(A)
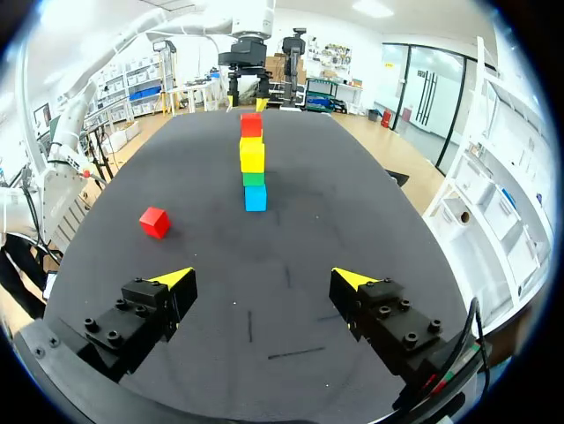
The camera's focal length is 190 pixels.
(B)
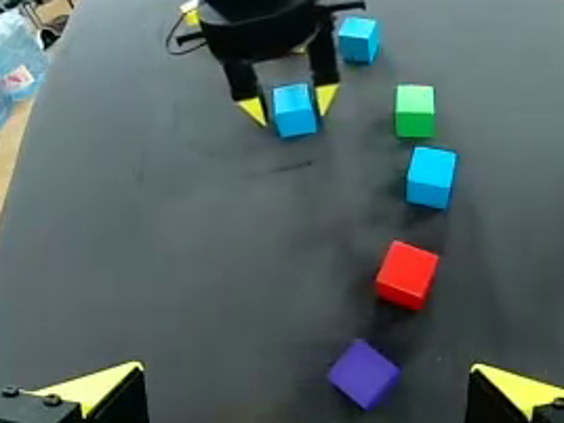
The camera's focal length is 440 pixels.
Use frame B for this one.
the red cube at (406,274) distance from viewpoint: 25.9 centimetres.
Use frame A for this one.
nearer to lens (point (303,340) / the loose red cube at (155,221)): Point (303,340).
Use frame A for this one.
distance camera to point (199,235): 23.7 centimetres.
